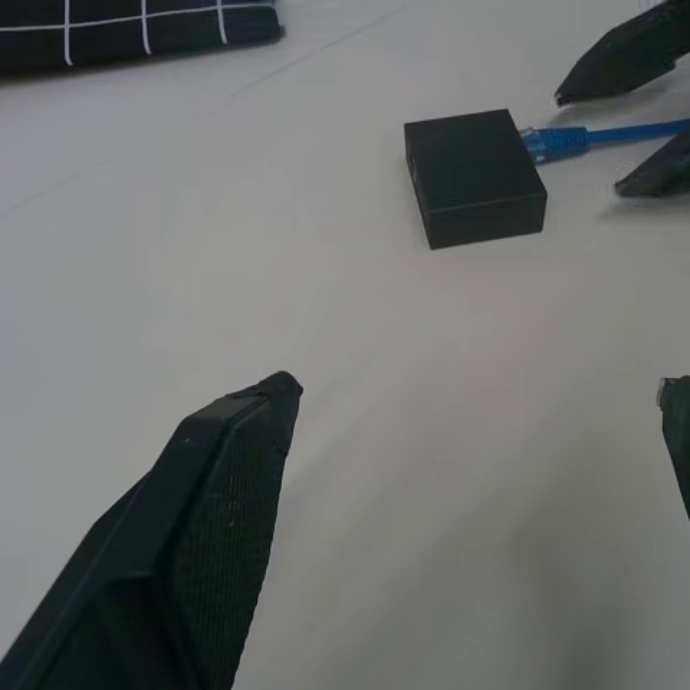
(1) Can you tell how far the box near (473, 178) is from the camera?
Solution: 20.4 centimetres.
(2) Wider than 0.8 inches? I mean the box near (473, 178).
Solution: Yes.
